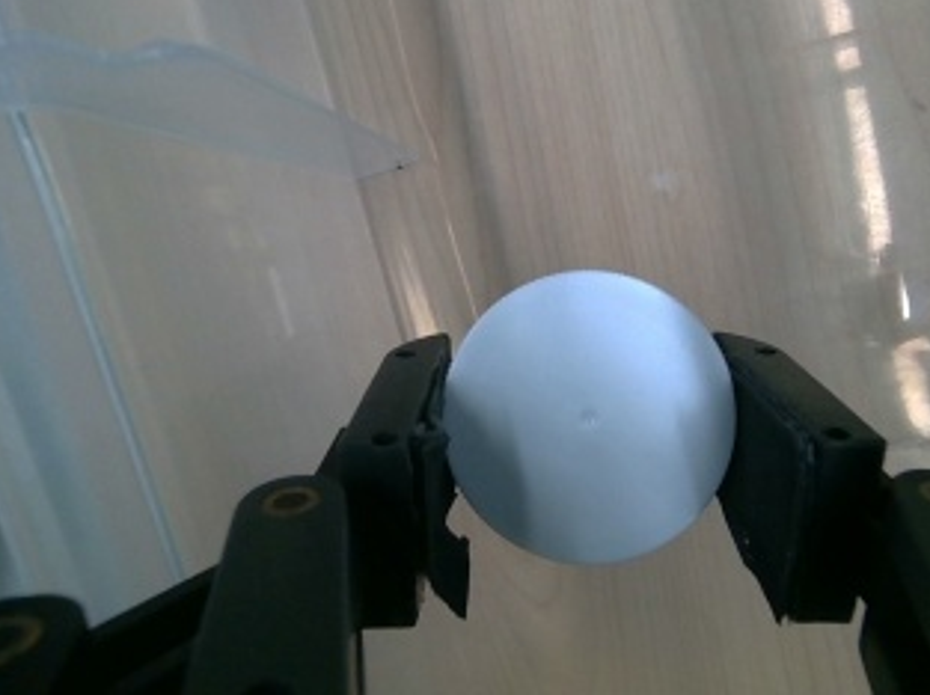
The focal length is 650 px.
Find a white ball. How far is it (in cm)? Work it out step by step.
Position in the image: (589, 414)
Endpoints: (589, 271), (589, 562)
Size in pixels = 562 - 271 = 291 px
True size ~ 4.0 cm
Distance = focal length * true size / size in pixels = 650 * 4.0 / 291 = 8.9 cm
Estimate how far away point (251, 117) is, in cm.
15.1
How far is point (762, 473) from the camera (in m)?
0.081
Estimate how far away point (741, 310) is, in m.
0.149
